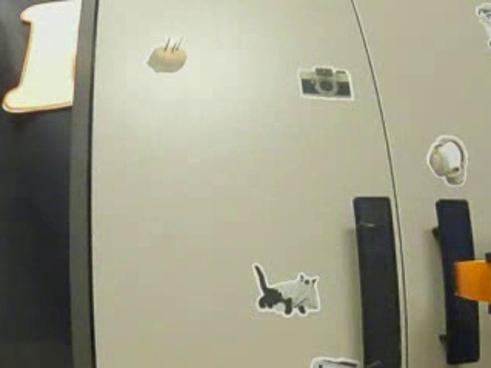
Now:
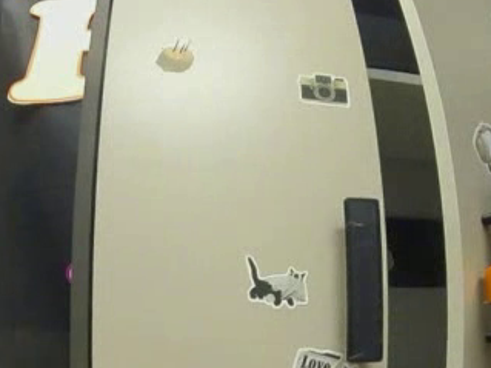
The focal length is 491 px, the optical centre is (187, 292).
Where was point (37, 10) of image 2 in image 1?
[28, 15]
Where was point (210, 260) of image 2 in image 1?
[214, 265]
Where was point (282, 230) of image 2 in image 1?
[289, 232]
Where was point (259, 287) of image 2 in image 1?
[268, 295]
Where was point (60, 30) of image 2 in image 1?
[53, 35]
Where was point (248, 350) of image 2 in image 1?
[259, 355]
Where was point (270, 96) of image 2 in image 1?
[269, 92]
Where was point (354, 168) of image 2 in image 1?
[362, 165]
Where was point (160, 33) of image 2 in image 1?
[150, 32]
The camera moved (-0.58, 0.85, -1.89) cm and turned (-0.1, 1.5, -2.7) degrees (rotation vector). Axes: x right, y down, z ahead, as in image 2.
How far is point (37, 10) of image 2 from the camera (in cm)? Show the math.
Same point in image 1: (28, 15)
Lens distortion: too large to triangulate
Estimated depth ≈ 85.1 cm
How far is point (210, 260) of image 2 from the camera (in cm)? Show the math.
Same point in image 1: (214, 265)
Lens distortion: small
With the camera's turn undone = (214, 265) rotated by (0.1, -1.5, 2.7) degrees = (202, 265)
Parallax in x = 202 − 210 = -8 px, too small to triangulate
Estimated depth ≈ 40.1 cm
